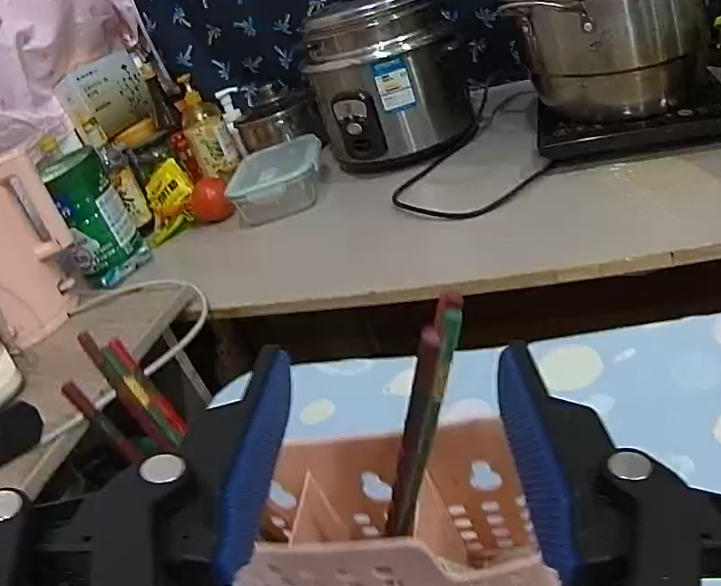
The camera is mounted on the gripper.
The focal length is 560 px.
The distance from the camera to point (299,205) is eighty-three centimetres.
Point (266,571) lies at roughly twenty-five centimetres from the camera.
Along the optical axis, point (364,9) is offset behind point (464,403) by twenty-six centimetres.
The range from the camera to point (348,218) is seventy-six centimetres.
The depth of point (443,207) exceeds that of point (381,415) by twenty centimetres.
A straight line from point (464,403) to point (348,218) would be thirty-seven centimetres long.
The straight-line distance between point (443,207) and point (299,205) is twenty-four centimetres.
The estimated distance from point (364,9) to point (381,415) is fifty-six centimetres.
